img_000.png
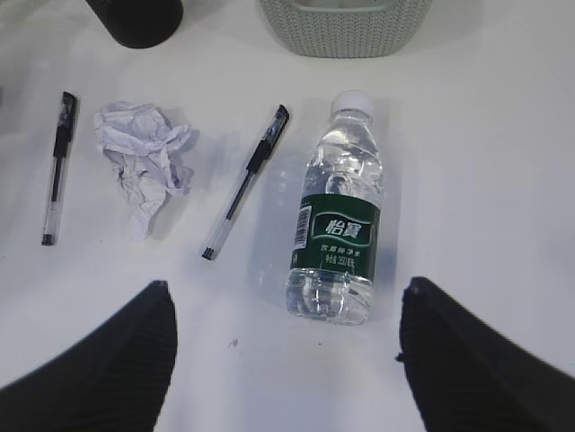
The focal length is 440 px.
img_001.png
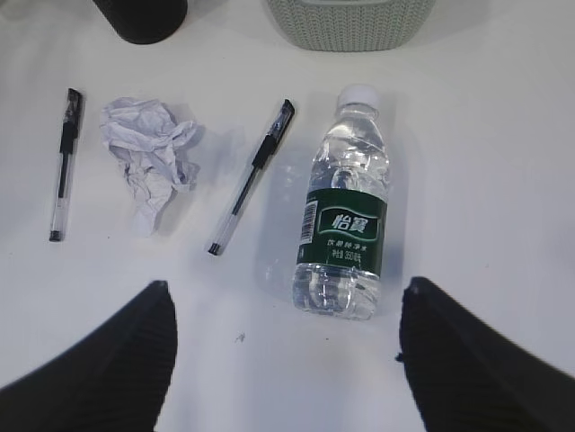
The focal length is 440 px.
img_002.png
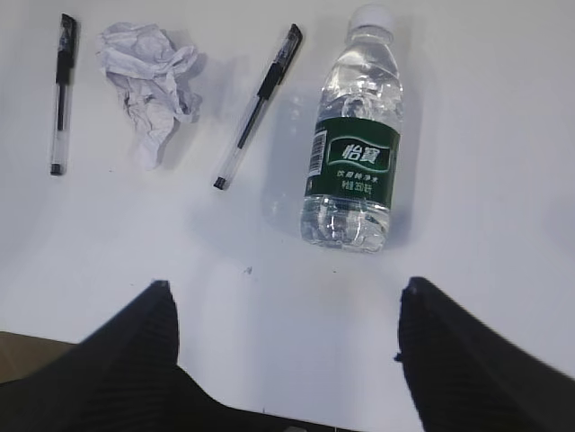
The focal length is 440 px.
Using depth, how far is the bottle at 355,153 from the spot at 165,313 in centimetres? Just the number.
19.9

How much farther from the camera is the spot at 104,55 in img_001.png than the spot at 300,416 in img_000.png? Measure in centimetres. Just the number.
12.8

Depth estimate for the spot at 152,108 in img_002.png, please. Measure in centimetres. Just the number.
34.9

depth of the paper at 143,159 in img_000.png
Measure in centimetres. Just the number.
35.0

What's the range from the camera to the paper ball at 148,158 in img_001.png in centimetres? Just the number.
35.3

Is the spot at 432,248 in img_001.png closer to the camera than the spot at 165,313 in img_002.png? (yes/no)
no

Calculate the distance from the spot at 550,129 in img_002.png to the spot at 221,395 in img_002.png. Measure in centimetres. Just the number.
30.9

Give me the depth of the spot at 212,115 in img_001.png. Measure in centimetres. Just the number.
40.6

